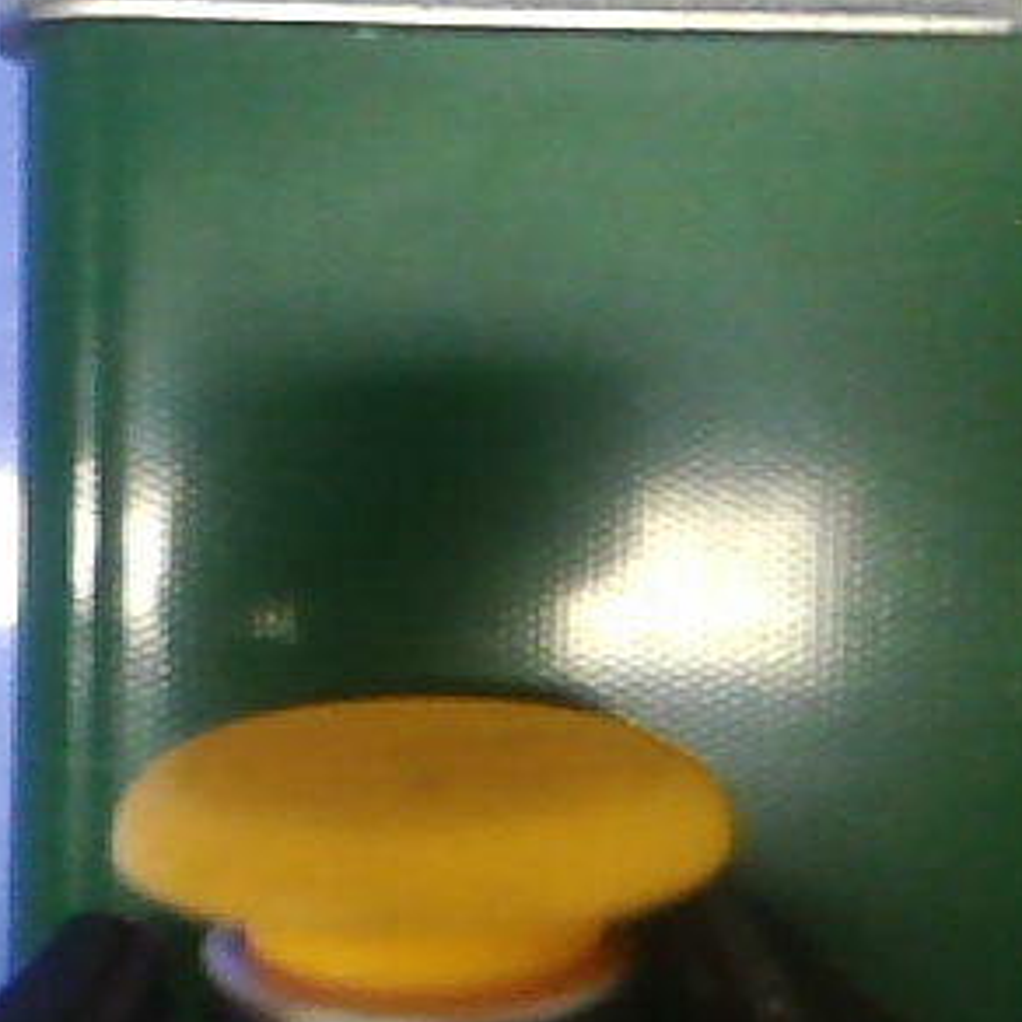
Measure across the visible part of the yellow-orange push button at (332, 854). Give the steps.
Real size ≈ 4.2 cm
Opposite edges: (117, 854), (726, 854)
Size in pixels = 726 − 117 = 609 px
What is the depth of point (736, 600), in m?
0.14
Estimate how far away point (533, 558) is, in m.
0.14
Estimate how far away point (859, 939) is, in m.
0.14
